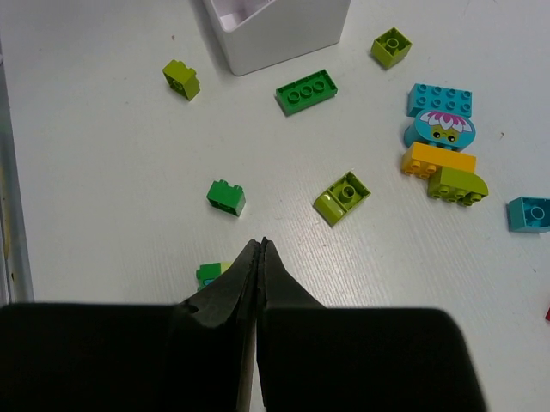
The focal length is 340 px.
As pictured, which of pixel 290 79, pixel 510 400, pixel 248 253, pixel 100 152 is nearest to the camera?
pixel 248 253

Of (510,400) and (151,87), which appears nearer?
(510,400)

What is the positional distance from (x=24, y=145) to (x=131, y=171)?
0.132 metres

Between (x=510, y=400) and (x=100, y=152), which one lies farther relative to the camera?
(x=100, y=152)

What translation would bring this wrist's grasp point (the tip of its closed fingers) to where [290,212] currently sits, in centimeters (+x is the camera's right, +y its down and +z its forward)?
(2.2, -1.5, 20.5)

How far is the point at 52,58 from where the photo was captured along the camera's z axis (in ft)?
1.355

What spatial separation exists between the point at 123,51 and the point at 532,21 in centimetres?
51.5

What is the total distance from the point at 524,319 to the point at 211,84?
41.5 centimetres

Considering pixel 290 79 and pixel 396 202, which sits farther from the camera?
pixel 290 79

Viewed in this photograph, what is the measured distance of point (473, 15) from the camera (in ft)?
1.394

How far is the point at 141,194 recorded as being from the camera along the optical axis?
0.361 metres

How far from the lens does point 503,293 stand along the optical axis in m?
0.329

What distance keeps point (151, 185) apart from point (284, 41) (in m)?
0.217

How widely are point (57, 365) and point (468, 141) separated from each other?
39.0cm

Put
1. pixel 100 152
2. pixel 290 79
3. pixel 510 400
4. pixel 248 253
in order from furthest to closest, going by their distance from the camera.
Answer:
pixel 290 79 > pixel 100 152 > pixel 510 400 > pixel 248 253

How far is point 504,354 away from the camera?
31.4 cm

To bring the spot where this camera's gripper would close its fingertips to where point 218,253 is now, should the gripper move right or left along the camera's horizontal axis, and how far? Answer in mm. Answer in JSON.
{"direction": "left", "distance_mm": 51}

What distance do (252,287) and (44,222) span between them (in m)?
0.353

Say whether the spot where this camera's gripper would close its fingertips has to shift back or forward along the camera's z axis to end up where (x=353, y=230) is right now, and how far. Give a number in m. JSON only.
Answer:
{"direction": "forward", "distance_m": 0.199}

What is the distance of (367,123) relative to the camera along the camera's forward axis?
1.257 ft

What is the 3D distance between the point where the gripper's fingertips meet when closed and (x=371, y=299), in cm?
21.7

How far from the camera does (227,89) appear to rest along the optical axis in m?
0.397

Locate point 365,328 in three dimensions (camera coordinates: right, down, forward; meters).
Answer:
(0.009, 0.011, 0.032)

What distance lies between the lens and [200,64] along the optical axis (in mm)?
408

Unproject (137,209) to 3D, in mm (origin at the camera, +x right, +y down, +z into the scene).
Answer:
(-146, -1, 356)

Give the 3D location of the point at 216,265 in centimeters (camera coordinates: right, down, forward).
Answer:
(-5.3, 5.0, 30.8)

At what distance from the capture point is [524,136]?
14.84 inches
